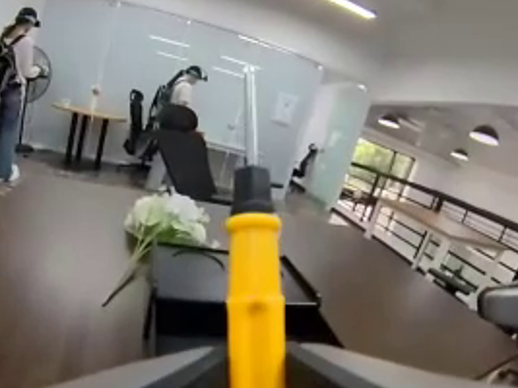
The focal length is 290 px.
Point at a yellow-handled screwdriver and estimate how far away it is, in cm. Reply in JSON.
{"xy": [253, 354], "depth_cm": 10.0}
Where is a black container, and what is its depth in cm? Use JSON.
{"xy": [200, 280], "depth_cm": 39.7}
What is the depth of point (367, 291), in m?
0.653
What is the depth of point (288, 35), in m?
3.934
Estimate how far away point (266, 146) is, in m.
4.325
